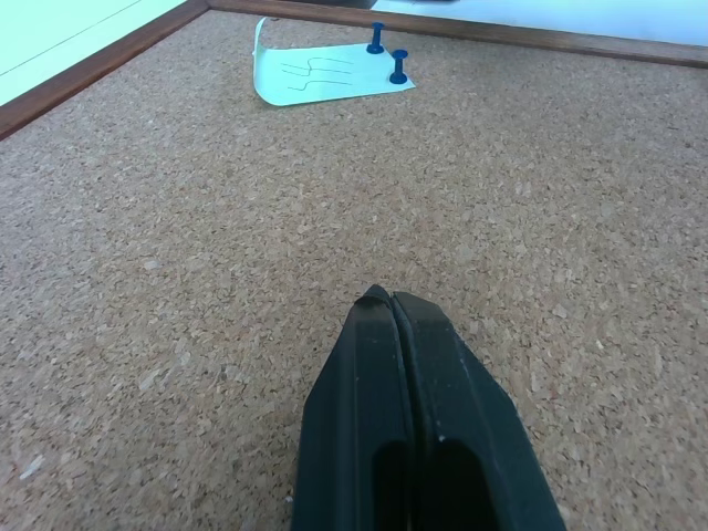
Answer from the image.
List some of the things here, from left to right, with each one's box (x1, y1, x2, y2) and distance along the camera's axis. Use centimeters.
light blue paper note: [253, 18, 415, 106], 18.9 cm
blue push pin: [366, 22, 384, 54], 20.4 cm
blue push pin: [389, 50, 408, 84], 18.4 cm

